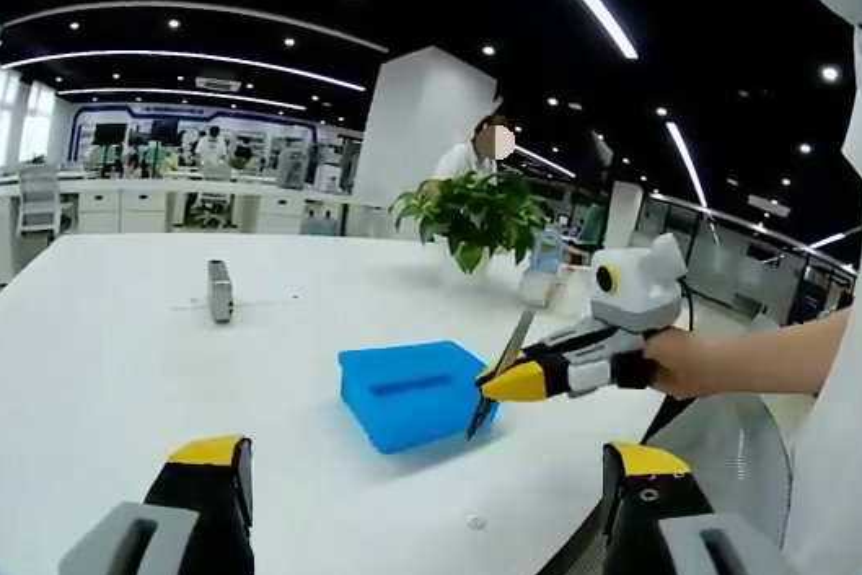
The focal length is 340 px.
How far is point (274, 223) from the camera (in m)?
2.596
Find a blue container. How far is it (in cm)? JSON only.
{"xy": [414, 393], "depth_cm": 40.4}
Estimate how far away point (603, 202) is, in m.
2.070
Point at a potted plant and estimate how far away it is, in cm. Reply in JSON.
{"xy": [483, 214], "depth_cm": 76.8}
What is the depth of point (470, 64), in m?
3.193
